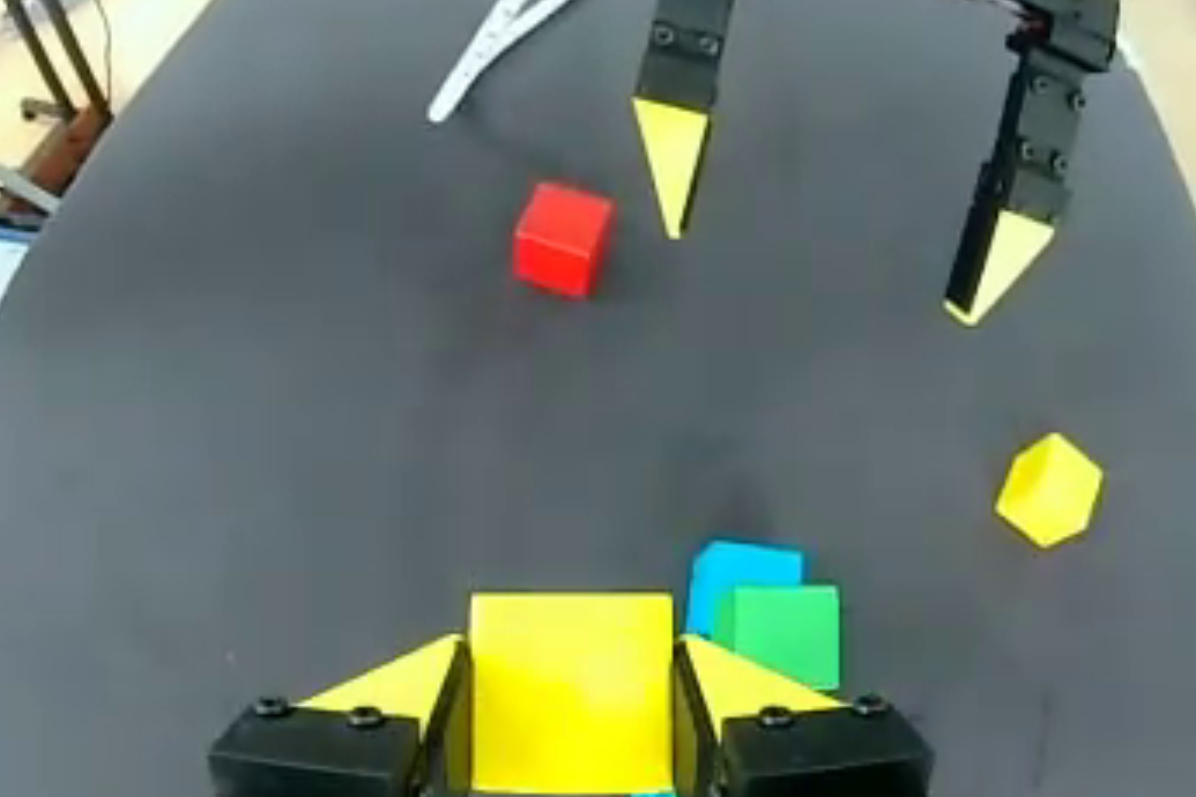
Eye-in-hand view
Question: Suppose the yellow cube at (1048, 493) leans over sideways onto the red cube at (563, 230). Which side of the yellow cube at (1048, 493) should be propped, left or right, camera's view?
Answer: left

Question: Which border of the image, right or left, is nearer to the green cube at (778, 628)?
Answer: right

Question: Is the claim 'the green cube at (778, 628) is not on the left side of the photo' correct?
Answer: yes

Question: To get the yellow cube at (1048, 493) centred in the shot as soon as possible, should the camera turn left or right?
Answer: right

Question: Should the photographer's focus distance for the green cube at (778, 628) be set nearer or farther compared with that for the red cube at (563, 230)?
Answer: nearer

